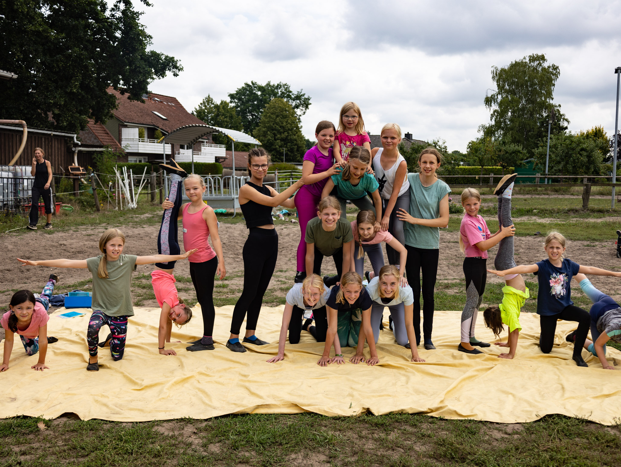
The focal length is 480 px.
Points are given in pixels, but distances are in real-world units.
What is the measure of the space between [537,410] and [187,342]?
337 centimetres

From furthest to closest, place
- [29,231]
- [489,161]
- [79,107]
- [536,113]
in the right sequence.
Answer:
[536,113] > [489,161] > [79,107] > [29,231]

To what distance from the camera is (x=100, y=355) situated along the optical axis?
4.66 metres

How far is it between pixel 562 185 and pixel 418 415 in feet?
52.5

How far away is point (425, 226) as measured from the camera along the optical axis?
475 centimetres

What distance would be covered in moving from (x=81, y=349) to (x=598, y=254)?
9368 mm

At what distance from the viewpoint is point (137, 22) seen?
20.4 m

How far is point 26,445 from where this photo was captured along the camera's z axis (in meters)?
2.99

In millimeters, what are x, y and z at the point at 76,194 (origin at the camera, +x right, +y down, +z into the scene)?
(-7792, -1292, 15984)

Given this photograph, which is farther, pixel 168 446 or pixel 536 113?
pixel 536 113

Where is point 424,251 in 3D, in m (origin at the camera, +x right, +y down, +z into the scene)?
(1.13, 0.18, 4.77)

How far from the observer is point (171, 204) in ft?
15.4

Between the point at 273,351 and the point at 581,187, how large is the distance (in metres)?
25.7

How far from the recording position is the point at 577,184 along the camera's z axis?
1633cm

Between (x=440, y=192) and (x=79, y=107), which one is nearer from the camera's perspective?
(x=440, y=192)

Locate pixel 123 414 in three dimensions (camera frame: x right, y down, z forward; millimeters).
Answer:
(-1323, 1279, 3391)

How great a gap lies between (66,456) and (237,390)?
4.32 feet

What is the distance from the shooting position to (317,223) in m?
4.50

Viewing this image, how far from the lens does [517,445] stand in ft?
9.82

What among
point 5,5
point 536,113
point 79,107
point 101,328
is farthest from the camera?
point 536,113

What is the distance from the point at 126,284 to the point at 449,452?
3.09 meters

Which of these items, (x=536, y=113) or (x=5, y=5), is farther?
(x=536, y=113)

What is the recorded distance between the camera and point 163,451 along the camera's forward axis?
2.90 metres
